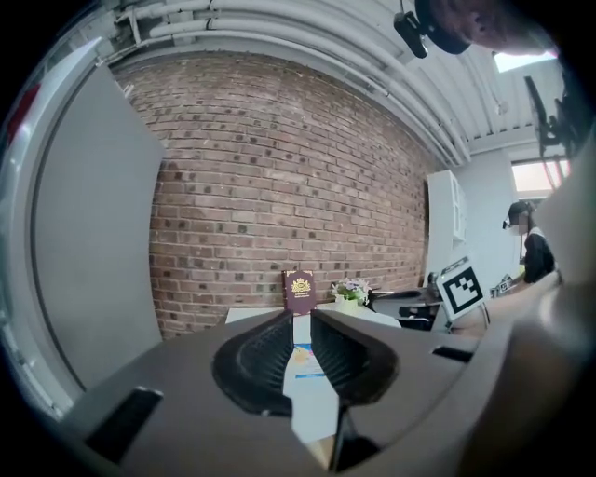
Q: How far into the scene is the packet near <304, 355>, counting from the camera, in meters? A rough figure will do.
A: 0.38 m
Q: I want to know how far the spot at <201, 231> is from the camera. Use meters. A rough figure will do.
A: 0.57 m
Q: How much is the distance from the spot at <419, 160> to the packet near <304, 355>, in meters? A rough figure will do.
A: 2.00 m
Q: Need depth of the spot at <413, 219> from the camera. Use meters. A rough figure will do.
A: 1.10 m
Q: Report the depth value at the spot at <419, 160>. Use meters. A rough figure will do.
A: 1.17 m
